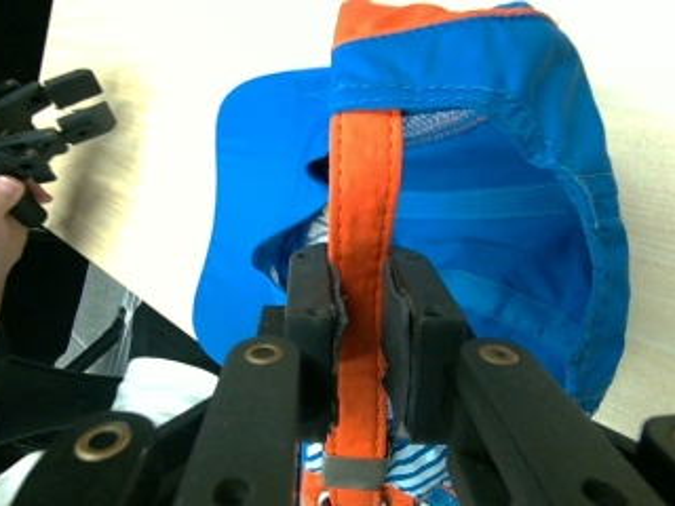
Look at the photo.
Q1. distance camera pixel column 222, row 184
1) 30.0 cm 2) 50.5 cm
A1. 1

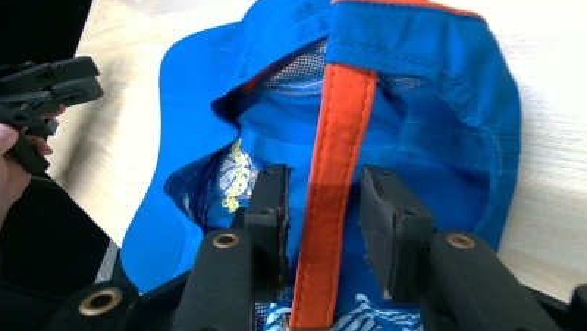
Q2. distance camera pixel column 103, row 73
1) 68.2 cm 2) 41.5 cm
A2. 2

